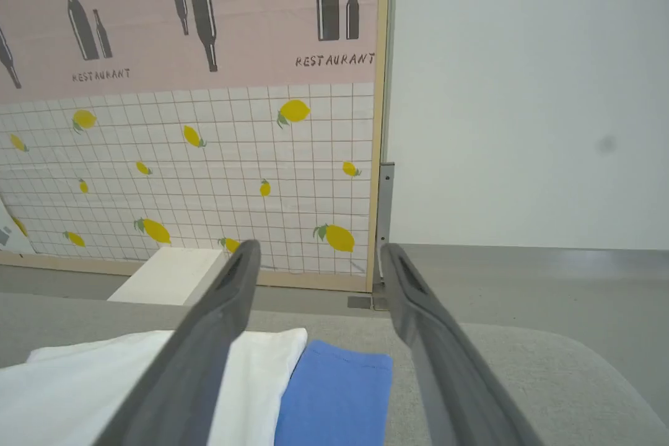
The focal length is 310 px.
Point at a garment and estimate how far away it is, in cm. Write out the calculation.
Pixel: (333, 407)
Edges: (284, 391), (387, 404)
Size in the image = sqrt((387 - 284)^2 + (404 - 391)^2) = 104 px
Real size: about 10.5 cm
Distance = focal length * real size / size in the image = 310 * 10.5 / 104 = 31.3 cm
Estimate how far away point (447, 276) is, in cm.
99.5
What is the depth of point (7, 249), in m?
1.150
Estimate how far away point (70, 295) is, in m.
1.029
